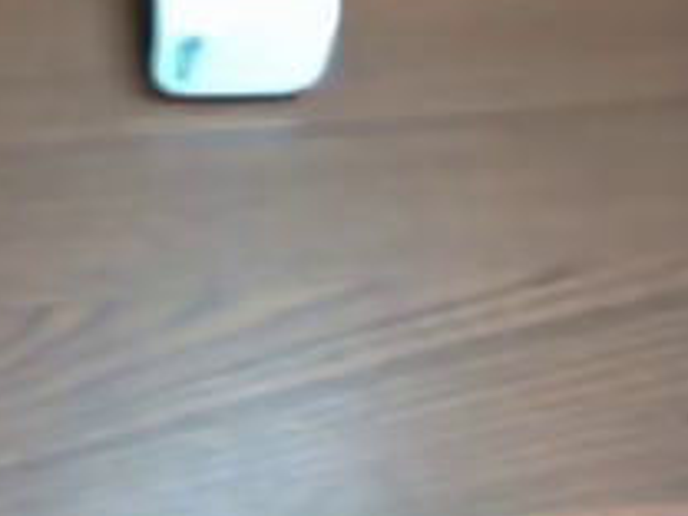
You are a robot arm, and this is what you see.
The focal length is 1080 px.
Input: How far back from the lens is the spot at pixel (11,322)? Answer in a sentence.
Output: The distance from the camera to the spot at pixel (11,322) is 49.4 centimeters.
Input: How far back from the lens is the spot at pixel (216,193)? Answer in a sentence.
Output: The distance from the camera to the spot at pixel (216,193) is 54.8 centimeters.
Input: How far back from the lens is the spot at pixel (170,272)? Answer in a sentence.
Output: The distance from the camera to the spot at pixel (170,272) is 52.5 centimeters.
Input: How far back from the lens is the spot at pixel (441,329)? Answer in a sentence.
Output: The distance from the camera to the spot at pixel (441,329) is 55.2 centimeters.
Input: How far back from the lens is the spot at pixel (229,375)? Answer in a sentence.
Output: The distance from the camera to the spot at pixel (229,375) is 51.3 centimeters.
